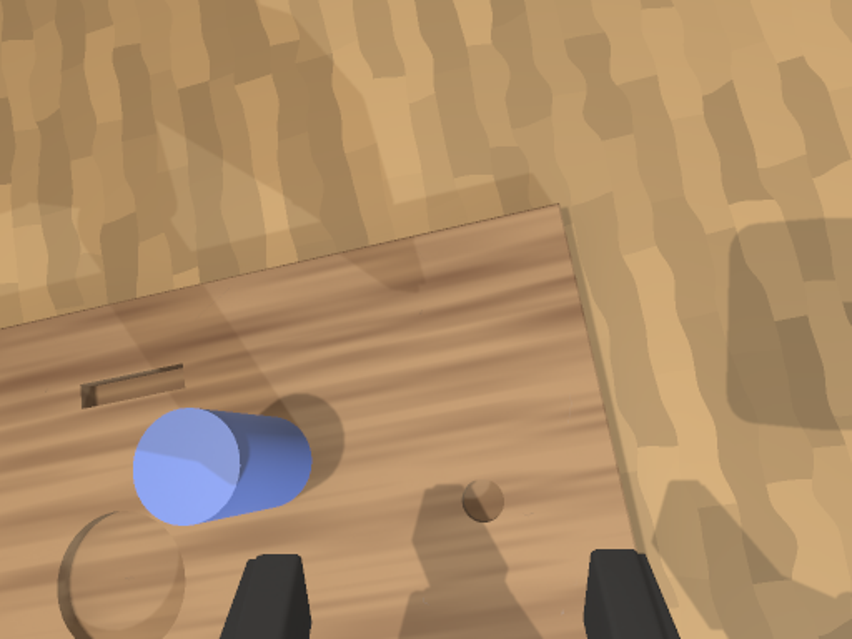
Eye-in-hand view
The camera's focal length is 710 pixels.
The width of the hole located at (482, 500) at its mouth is 1.0 centimeters.
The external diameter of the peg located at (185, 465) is 2.4 centimeters.
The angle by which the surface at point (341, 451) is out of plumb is 90°.
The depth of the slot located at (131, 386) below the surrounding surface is 0.6 centimeters.
